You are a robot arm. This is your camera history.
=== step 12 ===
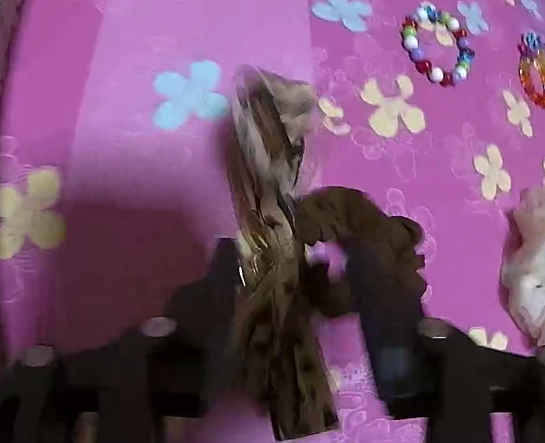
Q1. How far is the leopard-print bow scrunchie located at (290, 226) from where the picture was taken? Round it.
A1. Its depth is about 13 cm.

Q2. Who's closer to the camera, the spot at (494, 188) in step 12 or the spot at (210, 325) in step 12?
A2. The spot at (210, 325) in step 12 is nearer the lens.

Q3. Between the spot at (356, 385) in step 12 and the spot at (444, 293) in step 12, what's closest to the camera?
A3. That's the spot at (356, 385) in step 12.

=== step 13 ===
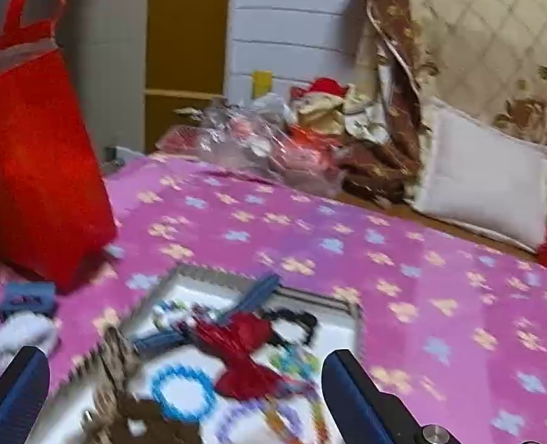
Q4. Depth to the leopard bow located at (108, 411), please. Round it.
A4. Roughly 26 cm from the viewpoint.

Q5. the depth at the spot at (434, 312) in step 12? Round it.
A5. About 20 cm from the camera.

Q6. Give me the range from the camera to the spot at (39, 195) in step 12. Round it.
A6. About 15 cm from the camera.

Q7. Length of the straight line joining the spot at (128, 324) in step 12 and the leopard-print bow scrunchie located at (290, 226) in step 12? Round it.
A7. About 8 cm apart.

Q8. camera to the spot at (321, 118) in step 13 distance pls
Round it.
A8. It's roughly 114 cm from the lens.

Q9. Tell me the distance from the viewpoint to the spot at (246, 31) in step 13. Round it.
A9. That's 127 cm.

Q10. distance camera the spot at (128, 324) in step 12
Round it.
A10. It's about 15 cm away.

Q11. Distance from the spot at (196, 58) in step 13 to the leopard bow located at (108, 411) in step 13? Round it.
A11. My estimate is 131 cm.

